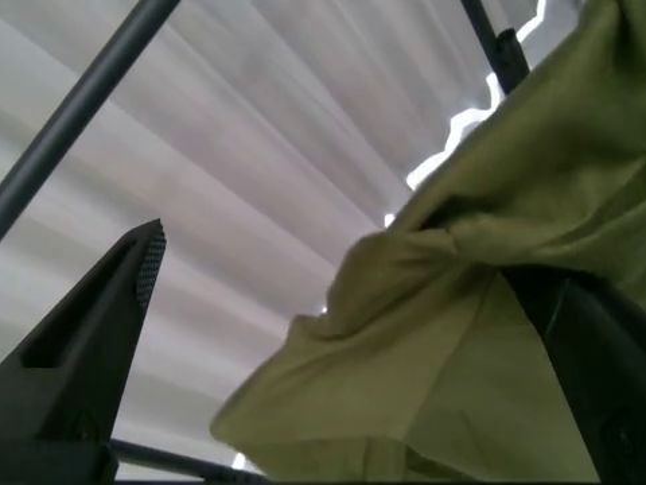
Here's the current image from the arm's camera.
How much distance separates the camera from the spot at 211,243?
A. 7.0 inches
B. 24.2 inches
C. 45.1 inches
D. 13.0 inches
C. 45.1 inches
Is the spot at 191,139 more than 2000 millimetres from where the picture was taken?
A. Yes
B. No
B. No
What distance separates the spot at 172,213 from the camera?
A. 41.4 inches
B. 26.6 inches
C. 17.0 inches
A. 41.4 inches
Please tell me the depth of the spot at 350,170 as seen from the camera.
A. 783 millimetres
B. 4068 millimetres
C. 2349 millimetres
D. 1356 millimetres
D. 1356 millimetres
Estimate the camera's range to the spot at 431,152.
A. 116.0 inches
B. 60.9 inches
B. 60.9 inches
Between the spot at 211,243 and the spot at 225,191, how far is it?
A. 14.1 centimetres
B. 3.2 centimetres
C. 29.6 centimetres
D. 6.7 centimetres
A. 14.1 centimetres
